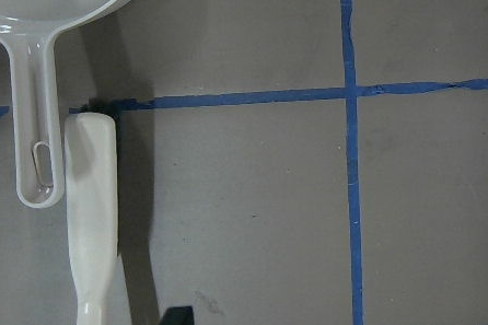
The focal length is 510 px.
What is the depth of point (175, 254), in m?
0.472
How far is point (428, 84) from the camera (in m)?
0.459
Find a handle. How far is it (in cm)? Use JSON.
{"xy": [32, 59], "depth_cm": 37.5}
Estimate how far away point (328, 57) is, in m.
0.452
